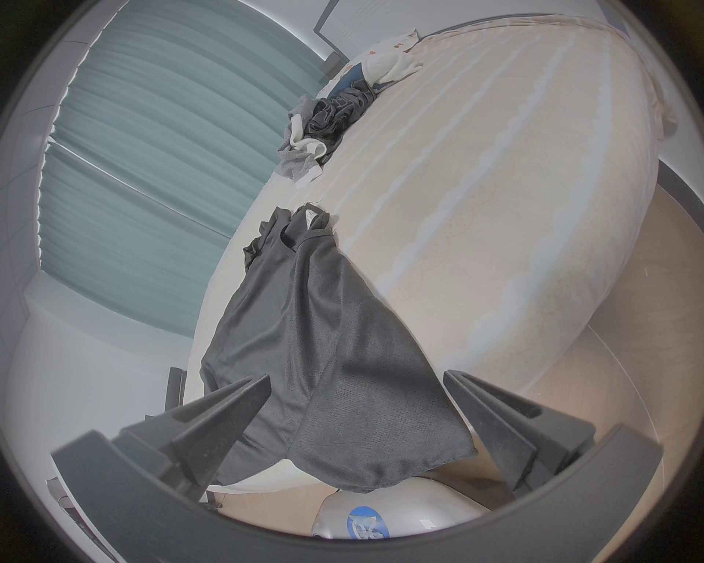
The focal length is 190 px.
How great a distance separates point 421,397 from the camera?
0.283ft

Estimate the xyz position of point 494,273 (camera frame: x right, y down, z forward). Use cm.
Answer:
(8.3, -0.5, 9.5)

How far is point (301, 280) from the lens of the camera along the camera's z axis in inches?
7.78

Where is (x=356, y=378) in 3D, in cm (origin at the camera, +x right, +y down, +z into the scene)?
(0.3, 5.7, 10.5)

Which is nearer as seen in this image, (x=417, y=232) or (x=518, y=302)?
(x=518, y=302)

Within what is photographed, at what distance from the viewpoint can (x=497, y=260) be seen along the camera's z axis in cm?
9.5

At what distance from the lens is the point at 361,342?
11.5 cm

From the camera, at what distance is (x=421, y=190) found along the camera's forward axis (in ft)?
0.52

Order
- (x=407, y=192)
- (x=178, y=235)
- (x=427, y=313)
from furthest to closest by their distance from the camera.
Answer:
(x=178, y=235) → (x=407, y=192) → (x=427, y=313)

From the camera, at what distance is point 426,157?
0.17 m

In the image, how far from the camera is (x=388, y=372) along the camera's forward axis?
10.0 cm

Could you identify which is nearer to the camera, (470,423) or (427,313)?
(470,423)

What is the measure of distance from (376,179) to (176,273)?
7.315ft

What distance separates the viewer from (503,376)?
0.07 meters

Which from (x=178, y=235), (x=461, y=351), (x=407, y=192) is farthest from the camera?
(x=178, y=235)

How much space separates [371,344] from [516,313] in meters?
0.09

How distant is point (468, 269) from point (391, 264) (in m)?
0.06

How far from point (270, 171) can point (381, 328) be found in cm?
171.2

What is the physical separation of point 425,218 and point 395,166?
0.10 meters

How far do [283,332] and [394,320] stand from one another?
15.1cm

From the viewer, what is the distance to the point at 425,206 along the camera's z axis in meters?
0.15

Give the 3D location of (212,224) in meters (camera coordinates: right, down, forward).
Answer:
(-1.233, -0.504, 1.421)

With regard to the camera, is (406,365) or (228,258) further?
(228,258)
